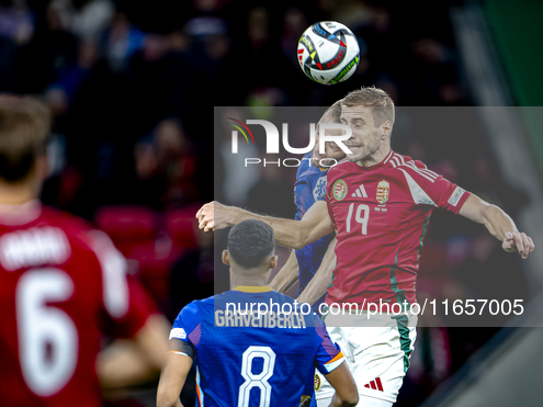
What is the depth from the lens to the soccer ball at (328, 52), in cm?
1957.9
